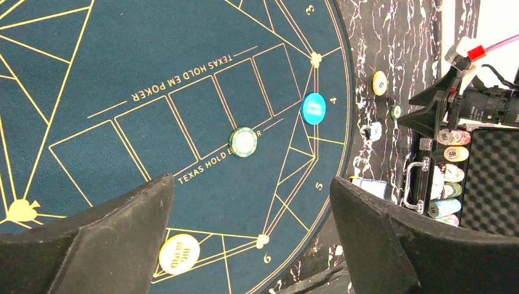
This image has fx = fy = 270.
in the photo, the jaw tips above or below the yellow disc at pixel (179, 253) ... above
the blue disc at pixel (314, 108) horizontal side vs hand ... right
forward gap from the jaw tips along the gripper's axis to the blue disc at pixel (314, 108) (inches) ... 9.4
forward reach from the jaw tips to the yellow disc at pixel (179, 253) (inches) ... 1.1
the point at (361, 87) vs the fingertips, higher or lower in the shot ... higher
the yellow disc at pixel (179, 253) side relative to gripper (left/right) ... left
